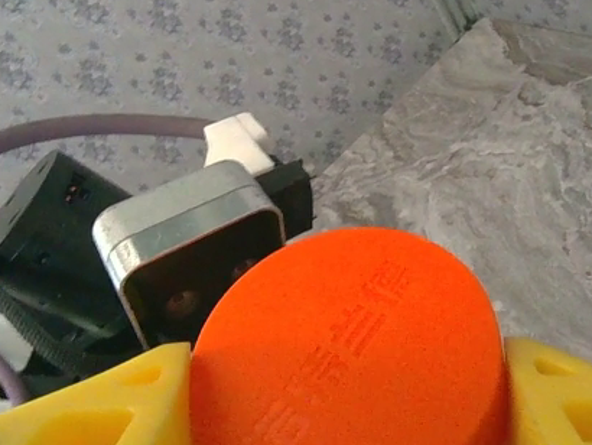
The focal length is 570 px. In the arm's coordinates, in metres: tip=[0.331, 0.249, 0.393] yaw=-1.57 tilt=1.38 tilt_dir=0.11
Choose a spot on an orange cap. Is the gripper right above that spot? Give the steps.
Orange cap: at (350, 373)
Spot straight below the gripper: (347, 374)
Gap right in the image ≈ 0.006 m
Gap up in the image ≈ -0.007 m
Image right, in the arm's axes = (cos(yaw), sin(yaw)) = (cos(-1.57), sin(-1.57)) = (0.001, -1.000)
Image up, in the arm's axes = (-sin(yaw), cos(yaw)) = (1.000, 0.001)
Move = gap right × image right + gap up × image up = 0.006 × (0.001, -1.000) + (-0.007) × (1.000, 0.001) = (-0.007, -0.006) m
Goal = tip + move = (0.331, 0.249) + (-0.007, -0.006) = (0.324, 0.243) m
Length of the move = √((-0.007)² + (-0.006)²) = 0.009 m
Lined up (within 0.02 m)? 0.009 < 0.02, so yes
